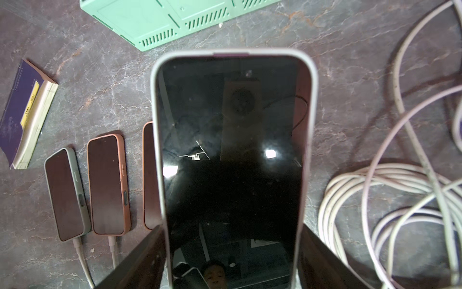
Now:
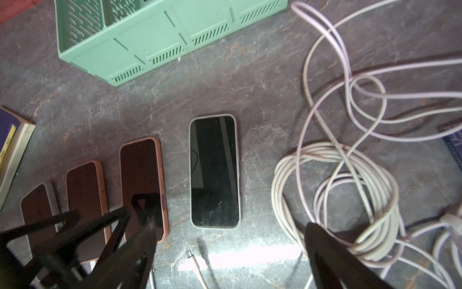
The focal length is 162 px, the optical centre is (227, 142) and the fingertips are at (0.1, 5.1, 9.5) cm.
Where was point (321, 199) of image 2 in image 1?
[387, 234]
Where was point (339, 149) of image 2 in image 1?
[434, 181]
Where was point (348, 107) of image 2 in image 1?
[456, 124]
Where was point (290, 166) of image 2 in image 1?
[352, 186]
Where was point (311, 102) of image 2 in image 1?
[402, 108]
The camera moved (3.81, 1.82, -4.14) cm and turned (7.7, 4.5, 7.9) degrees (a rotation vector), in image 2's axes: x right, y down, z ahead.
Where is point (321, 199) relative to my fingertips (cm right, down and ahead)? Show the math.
Same point in image 1: (387, 234)
Lens distortion: small
Corrected for the turn = (387, 234) rotated by (-7.7, -4.5, -7.9) degrees = (387, 234)
Disparity in x = 387 - 321 = 66 px
Pixels from centre = 387 - 227 = 160 px
Depth = (focal length * move right - pixels from centre * move ahead) / disparity = (162 * 3.81 - 160 * (-4.14)) / 66 = (617.22 - (-662.4)) / 66 = 1279.62 / 66 = 19.4 cm
Right of the camera ~ 11.3 cm
Down from the camera ~ 6.4 cm
From the fingertips = (right, down, depth) - fingertips = (11.3, 6.4, 19.4) - (0.1, 5.1, 9.5) = (11.2, 1.3, 9.9) cm
Between the fingers? no
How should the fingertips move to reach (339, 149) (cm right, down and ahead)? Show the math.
Same point in image 1: (434, 181)
Lens distortion: small
Corrected for the turn = (434, 181) rotated by (-7.7, -4.5, -7.9) degrees = (413, 173)
Disparity in x = 413 - 339 = 74 px
Pixels from centre = 413 - 227 = 186 px
Depth = (focal length * move right - pixels from centre * move ahead) / disparity = (162 * 3.81 - 186 * (-4.14)) / 74 = (617.22 - (-770.04)) / 74 = 1387.26 / 74 = 18.7 cm
Right of the camera = (x - centre x) * depth / focal length = (339 - 227) * 18.7 / 162 = 12.9 cm
Down from the camera = (y - centre y) * depth / focal length = (149 - 142) * 18.7 / 162 = 0.8 cm
From the fingertips = (right, down, depth) - fingertips = (12.9, 0.8, 18.7) - (0.1, 5.1, 9.5) = (12.8, -4.3, 9.2) cm
Between the fingers? no
